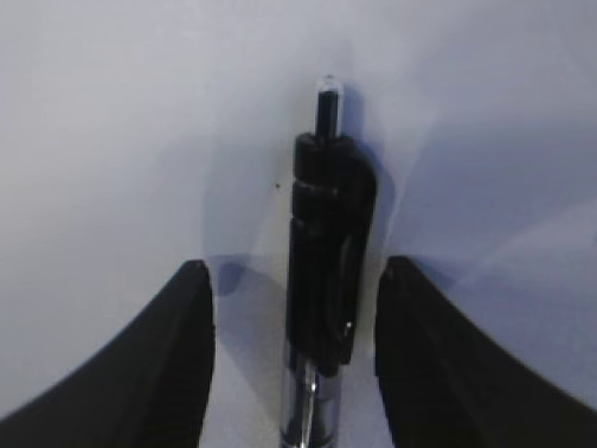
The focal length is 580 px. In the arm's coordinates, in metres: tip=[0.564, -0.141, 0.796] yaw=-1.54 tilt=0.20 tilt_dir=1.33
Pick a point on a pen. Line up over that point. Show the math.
Pen: pixel (320, 283)
Spot straight below the gripper: (292, 276)
Offset right in the image ≈ 0.006 m
Offset up in the image ≈ 0.003 m
Image right, in the arm's axes = (cos(yaw), sin(yaw)) = (cos(-1.54), sin(-1.54)) = (0.031, -1.000)
Image up, in the arm's axes = (-sin(yaw), cos(yaw)) = (1.000, 0.031)
Move = offset right × image right + offset up × image up = 0.006 × (0.031, -1.000) + 0.003 × (1.000, 0.031) = (0.003, -0.006) m
New position = tip + move = (0.564, -0.141) + (0.003, -0.006) = (0.567, -0.147) m
Length of the move = √(0.003² + (-0.006)²) = 0.007 m
Already lined up (within 0.02 m)? 0.007 < 0.02, so yes
